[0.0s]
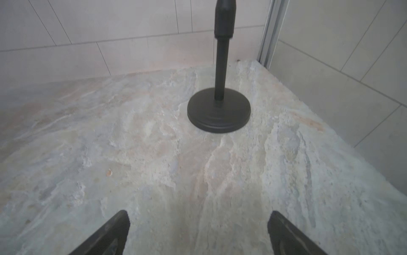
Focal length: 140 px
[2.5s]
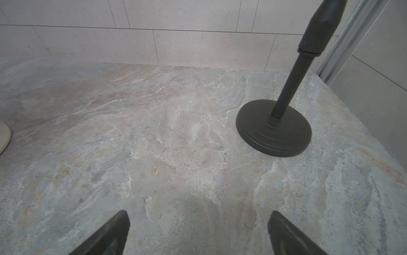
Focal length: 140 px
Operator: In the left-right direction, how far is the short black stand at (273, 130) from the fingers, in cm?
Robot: right 11.6 cm
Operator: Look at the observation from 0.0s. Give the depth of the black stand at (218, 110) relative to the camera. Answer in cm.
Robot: 24.5 cm
